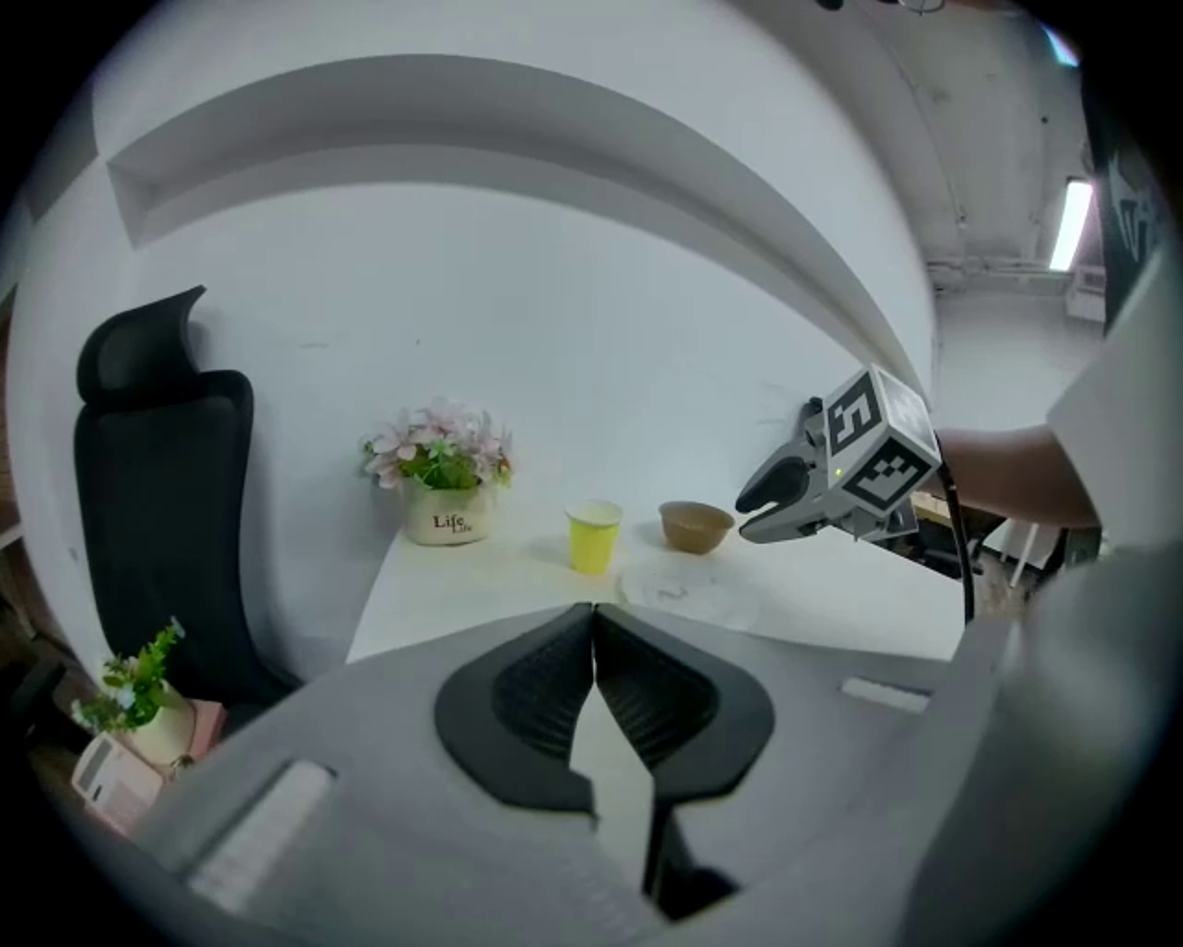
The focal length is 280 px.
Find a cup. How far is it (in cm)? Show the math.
Position in the image: (596, 531)
Endpoints: (568, 539), (618, 539)
Size in pixels = 618 − 568 = 50 px
Real size ≈ 5.9 cm
Depth = focal length × real size ÷ size in pixels = 280 × 5.9 ÷ 50 = 33.0 cm
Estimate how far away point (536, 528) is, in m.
0.43
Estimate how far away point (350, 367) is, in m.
0.34
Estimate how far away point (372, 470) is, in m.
0.30
